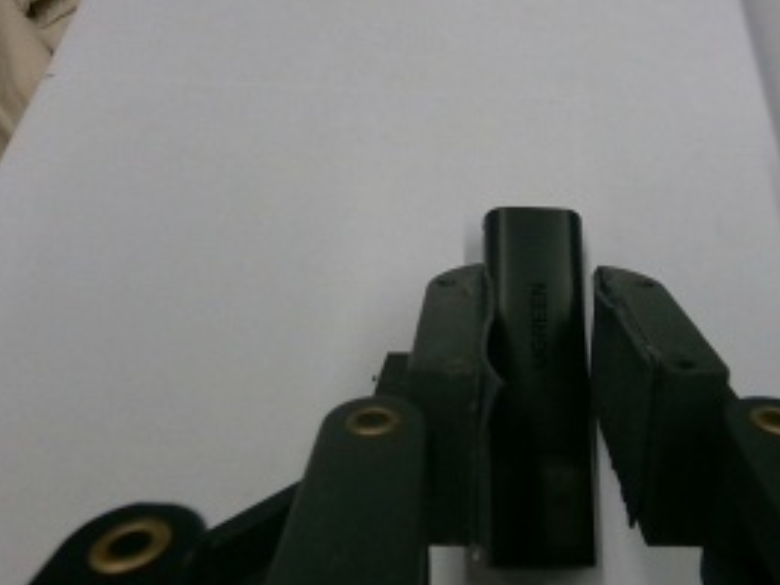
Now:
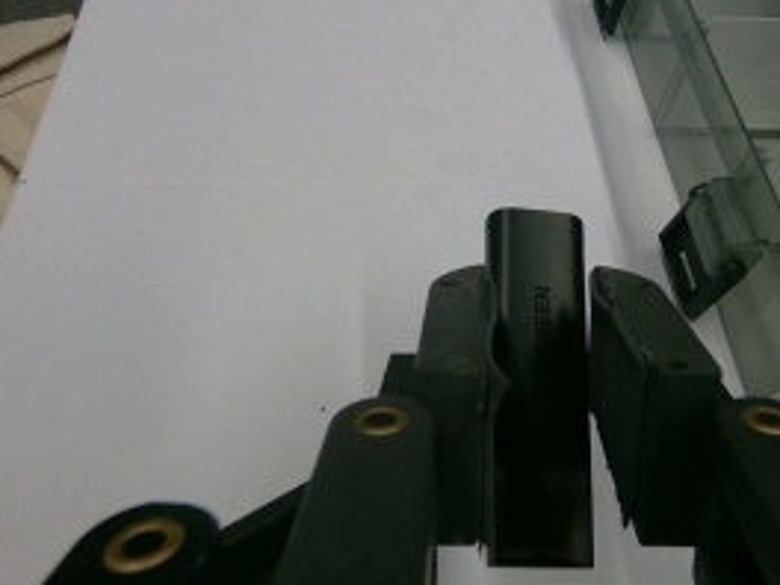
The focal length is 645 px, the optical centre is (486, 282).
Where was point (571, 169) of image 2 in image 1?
[720, 89]
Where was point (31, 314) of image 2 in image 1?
[38, 231]
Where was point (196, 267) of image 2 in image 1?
[235, 186]
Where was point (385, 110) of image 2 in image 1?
[483, 7]
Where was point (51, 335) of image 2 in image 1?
[58, 258]
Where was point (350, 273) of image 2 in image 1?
[423, 204]
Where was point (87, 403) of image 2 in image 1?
[87, 344]
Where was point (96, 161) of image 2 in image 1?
[134, 55]
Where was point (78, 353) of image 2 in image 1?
[85, 281]
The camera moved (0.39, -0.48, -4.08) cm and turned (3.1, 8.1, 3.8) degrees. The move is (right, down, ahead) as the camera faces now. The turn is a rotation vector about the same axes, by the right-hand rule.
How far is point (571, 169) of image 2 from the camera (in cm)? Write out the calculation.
Same point in image 1: (720, 89)
Lens distortion: small
Corrected for the turn = (720, 89) rotated by (-3.1, -8.1, -3.8) degrees = (607, 122)
Parallax in y = 122 - 169 = -47 px
Pixels from centre = 122 - 282 = -160 px
Depth = (focal length · move down - pixels from centre · move ahead) / parallax = (645 · (-0.48) - (-160) · (-4.08)) / (-47) = (-309.6 - 652.8) / (-47) = -962.4 / (-47) = 20.5 cm
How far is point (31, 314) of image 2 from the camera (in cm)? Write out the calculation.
Same point in image 1: (38, 231)
Lens distortion: small
Corrected for the turn = (38, 231) rotated by (-3.1, -8.1, -3.8) degrees = (-114, 299)
Parallax in x = -114 - 31 = -145 px
Pixels from centre = -114 - 486 = -600 px
Depth = (focal length · move right - pixels from centre · move ahead) / parallax = (645 · 0.39 - (-600) · (-4.08)) / (-145) = (251.55 - 2448) / (-145) = -2196.45 / (-145) = 15.1 cm
